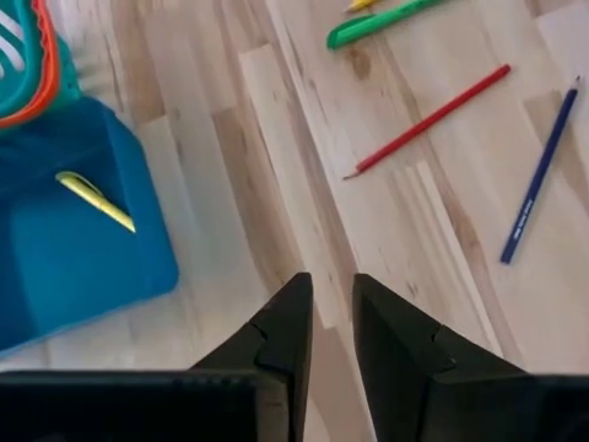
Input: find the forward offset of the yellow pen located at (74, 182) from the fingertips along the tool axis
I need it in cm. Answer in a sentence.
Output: The along-axis distance from the fingertips to the yellow pen located at (74, 182) works out to 29.3 cm.
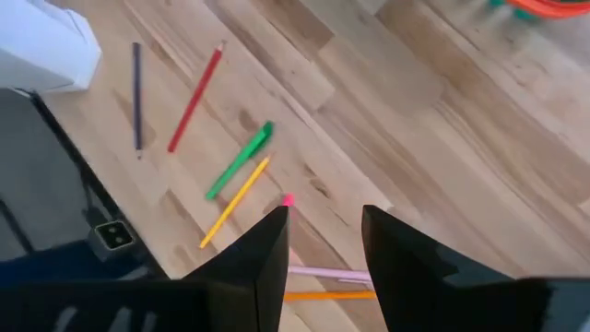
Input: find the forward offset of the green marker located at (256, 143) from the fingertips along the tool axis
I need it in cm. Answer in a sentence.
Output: The along-axis distance from the fingertips to the green marker located at (256, 143) works out to 27.3 cm.
